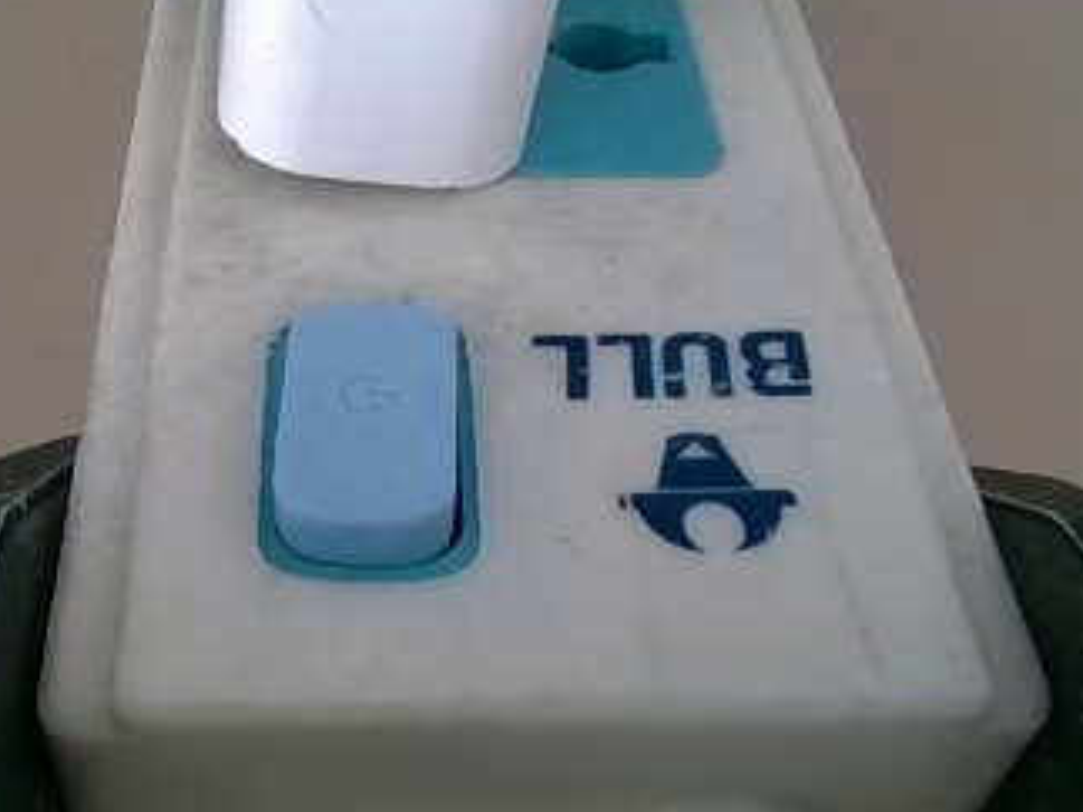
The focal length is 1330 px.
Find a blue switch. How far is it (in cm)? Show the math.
Position in the image: (367, 407)
Edges: (276, 434), (457, 434)
Size in pixels = 457 - 276 = 181 px
Real size ≈ 1.1 cm
Depth = focal length · real size / size in pixels = 1330 · 1.1 / 181 = 8.1 cm
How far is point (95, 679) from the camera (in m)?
0.070
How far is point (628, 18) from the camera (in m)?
0.110
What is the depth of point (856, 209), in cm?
9.7
